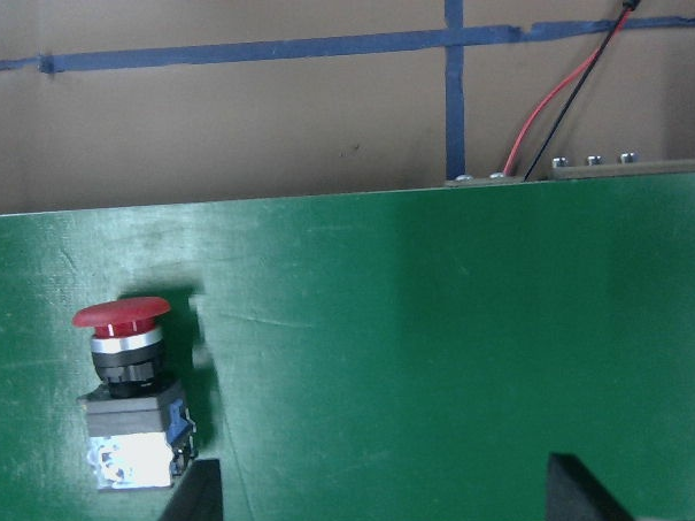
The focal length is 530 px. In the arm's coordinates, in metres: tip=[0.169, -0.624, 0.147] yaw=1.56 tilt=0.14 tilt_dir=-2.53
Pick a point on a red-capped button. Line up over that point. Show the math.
Red-capped button: pixel (125, 316)
Spot straight below the gripper: (382, 403)
Gap right in the picture ≈ -0.107 m
Gap up in the picture ≈ 0.043 m
Picture right, in the arm's axes = (cos(yaw), sin(yaw)) = (cos(1.56), sin(1.56)) = (0.011, 1.000)
Picture up, in the arm's axes = (-sin(yaw), cos(yaw)) = (-1.000, 0.011)
Move = gap right · picture right + gap up · picture up = -0.107 · (0.011, 1.000) + 0.043 · (-1.000, 0.011) = (-0.044, -0.107) m
New position = tip + move = (0.169, -0.624) + (-0.044, -0.107) = (0.125, -0.731) m
Distance to move = √((-0.044)² + (-0.107)²) = 0.116 m
Lined up already (within 0.02 m)? 0.116 ≥ 0.02, so no
